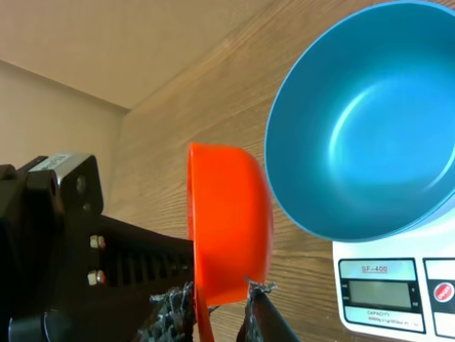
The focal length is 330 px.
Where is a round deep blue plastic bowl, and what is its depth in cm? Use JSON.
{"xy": [383, 111], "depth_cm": 27.8}
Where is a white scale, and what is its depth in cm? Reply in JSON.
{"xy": [445, 283], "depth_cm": 23.7}
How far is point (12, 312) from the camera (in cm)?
9.5
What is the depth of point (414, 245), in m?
0.255
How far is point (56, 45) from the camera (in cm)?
64.0
